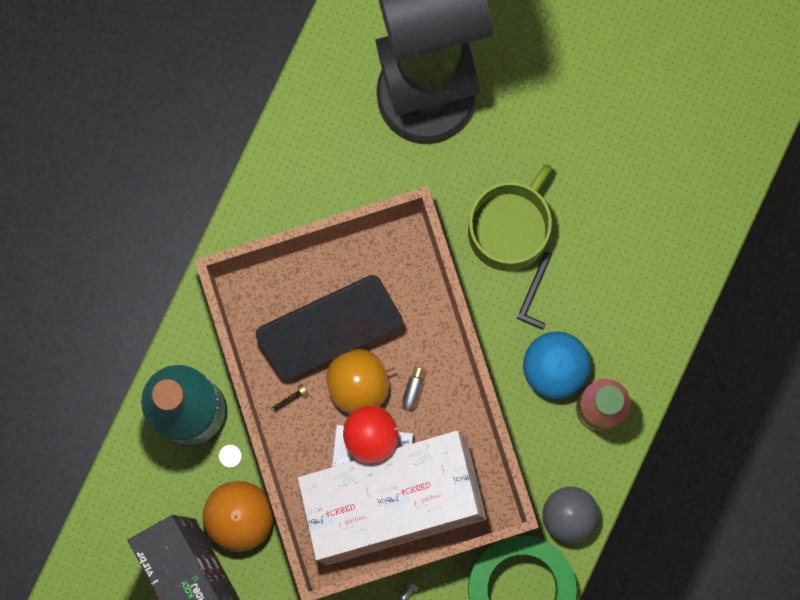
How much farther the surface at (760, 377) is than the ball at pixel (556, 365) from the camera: seventy-five centimetres.
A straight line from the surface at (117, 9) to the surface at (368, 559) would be one hundred eight centimetres long.
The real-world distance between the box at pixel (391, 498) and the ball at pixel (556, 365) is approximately twenty-three centimetres.
